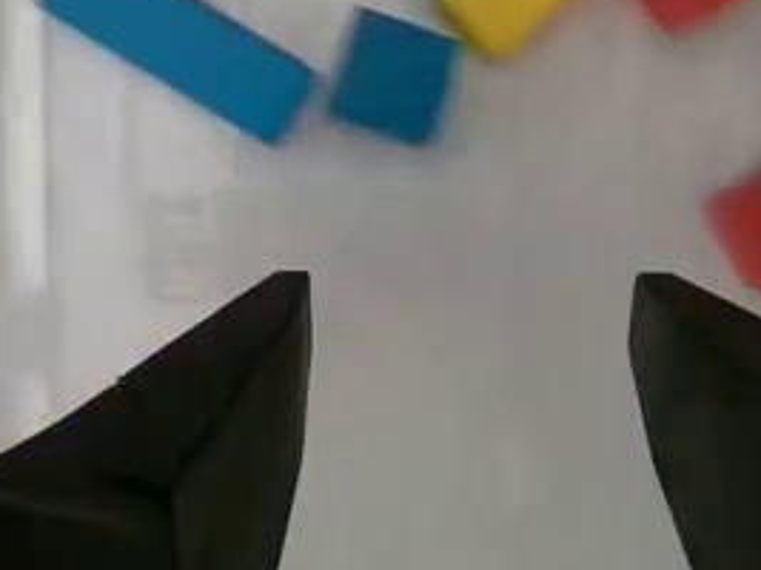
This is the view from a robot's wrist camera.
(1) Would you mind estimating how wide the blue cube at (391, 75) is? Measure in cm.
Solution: 2.9 cm
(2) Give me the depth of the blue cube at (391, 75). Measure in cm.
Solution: 24.3 cm
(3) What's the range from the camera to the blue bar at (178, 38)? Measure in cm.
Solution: 25.3 cm
